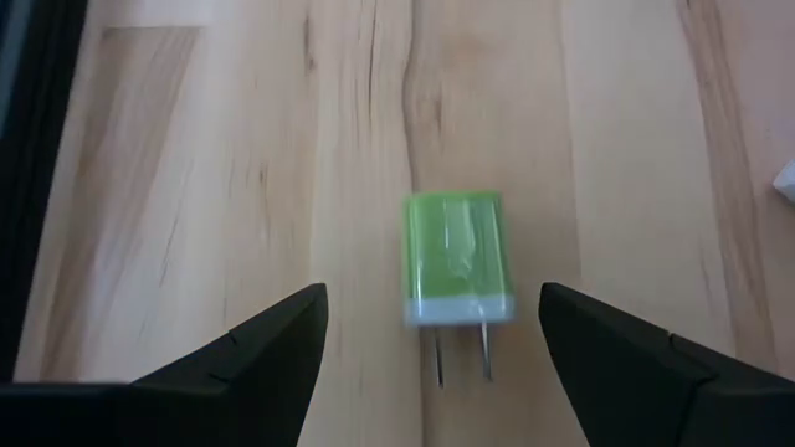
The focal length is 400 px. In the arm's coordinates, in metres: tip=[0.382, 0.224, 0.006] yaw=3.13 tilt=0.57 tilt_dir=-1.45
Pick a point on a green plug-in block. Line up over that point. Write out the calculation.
Green plug-in block: pixel (456, 279)
Where the gripper would land: (438, 297)
Error right in the picture ≈ 0.004 m
Error up in the picture ≈ 0.004 m
Picture right, in the arm's axes = (cos(yaw), sin(yaw)) = (cos(3.13), sin(3.13)) = (-1.000, 0.012)
Picture up, in the arm's axes = (-sin(yaw), cos(yaw)) = (-0.012, -1.000)
Move = error right * picture right + error up * picture up = 0.004 * (-1.000, 0.012) + 0.004 * (-0.012, -1.000) = (-0.004, -0.004) m
New position = tip + move = (0.382, 0.224) + (-0.004, -0.004) = (0.378, 0.220) m
Length of the move = sqrt((-0.004)^2 + (-0.004)^2) = 0.006 m
Lined up already (within 0.02 m)? 0.006 < 0.02, so yes
